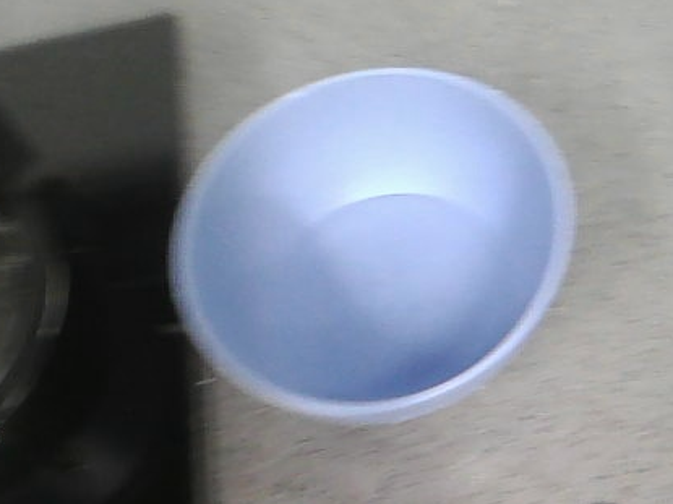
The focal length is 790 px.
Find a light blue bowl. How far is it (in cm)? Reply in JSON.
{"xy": [372, 247], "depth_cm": 37.2}
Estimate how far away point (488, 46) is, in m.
0.427
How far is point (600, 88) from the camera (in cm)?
40.6
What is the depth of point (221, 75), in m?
0.438
